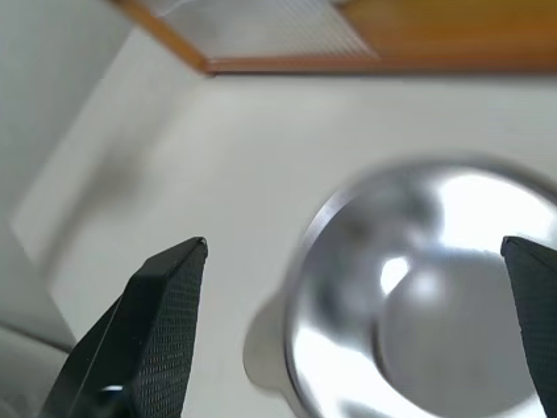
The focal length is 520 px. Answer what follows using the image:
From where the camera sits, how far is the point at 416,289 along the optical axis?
227 millimetres

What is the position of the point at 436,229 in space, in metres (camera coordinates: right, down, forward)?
(0.070, 0.009, 0.226)

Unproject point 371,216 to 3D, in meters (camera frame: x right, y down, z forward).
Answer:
(0.042, 0.003, 0.231)

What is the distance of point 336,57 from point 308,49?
3.2 centimetres

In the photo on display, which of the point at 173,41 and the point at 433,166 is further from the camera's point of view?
the point at 173,41

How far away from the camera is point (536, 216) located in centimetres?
19.0

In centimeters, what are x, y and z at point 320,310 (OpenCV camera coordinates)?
(1.9, 4.5, 22.8)

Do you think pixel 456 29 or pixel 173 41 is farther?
pixel 173 41

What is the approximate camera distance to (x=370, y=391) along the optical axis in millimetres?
218

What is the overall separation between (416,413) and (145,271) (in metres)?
0.154

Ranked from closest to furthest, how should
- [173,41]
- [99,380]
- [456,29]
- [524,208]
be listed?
[99,380] < [524,208] < [456,29] < [173,41]

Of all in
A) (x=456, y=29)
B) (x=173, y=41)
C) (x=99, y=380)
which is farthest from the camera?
(x=173, y=41)

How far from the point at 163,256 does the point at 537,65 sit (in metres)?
0.204

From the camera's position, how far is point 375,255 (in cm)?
23.6

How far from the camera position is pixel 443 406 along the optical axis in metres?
0.196

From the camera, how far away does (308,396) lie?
0.696 ft

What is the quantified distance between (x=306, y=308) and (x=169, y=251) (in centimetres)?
13.4

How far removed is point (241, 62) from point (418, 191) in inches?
11.73

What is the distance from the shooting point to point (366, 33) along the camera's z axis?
334 millimetres

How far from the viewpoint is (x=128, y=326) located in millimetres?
77

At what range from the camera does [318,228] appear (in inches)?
9.07
